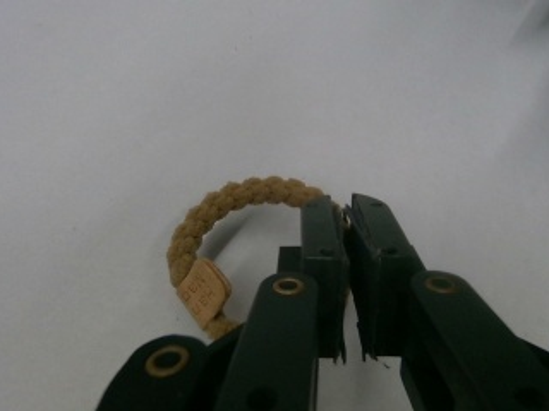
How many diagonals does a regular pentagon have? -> A regular pentagon has five diagonals.
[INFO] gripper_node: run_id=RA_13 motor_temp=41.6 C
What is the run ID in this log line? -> The run ID is RA_13.
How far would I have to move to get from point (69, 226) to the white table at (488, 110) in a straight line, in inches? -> 6.7
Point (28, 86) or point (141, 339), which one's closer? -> point (141, 339)
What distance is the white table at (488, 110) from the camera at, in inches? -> 5.9
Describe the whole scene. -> A dark gripper with brass-coloured rings at its joints reaches in from the bottom of the view. Its fingertips are over one side of a tan braided loop that has a small flat tag on it. The loop lies on a plain, pale surface.
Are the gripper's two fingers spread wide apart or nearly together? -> Nearly together
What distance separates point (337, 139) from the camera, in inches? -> 5.8
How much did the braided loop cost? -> I can't tell the price of the loop from the photo.
